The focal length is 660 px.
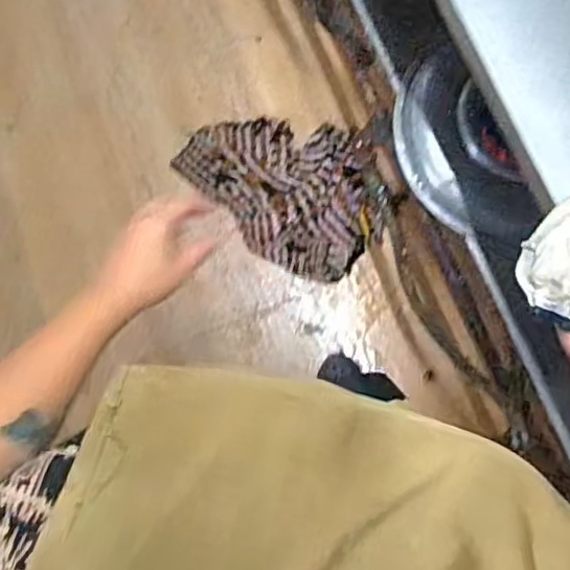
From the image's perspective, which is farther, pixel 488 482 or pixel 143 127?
pixel 143 127

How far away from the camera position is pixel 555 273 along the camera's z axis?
537 millimetres

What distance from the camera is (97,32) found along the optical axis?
5.123 ft

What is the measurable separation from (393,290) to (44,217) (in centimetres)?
81.2

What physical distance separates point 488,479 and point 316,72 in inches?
53.31

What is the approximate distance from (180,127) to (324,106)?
339 millimetres

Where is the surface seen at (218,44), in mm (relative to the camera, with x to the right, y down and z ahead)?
(-161, -575, 1527)

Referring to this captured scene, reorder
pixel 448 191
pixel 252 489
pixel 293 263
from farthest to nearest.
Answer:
1. pixel 293 263
2. pixel 448 191
3. pixel 252 489

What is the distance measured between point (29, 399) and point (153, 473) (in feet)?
0.75

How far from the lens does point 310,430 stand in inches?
12.06

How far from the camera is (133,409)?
0.30 metres

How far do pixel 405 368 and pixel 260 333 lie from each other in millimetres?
323

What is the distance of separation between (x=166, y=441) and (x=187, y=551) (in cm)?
4.7

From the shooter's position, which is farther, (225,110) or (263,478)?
(225,110)

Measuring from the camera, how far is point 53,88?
1.52 meters

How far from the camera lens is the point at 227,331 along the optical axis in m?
1.50

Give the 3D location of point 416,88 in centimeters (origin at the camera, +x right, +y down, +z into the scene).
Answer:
(21.9, -32.6, 106.5)

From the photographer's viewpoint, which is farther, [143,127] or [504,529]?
[143,127]

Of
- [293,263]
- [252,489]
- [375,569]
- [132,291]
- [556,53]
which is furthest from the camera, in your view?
[293,263]

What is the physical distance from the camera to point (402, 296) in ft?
4.77

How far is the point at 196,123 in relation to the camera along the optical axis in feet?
4.93

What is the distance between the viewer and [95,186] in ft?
4.98

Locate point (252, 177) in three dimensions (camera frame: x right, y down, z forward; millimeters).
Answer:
(-73, -242, 1467)
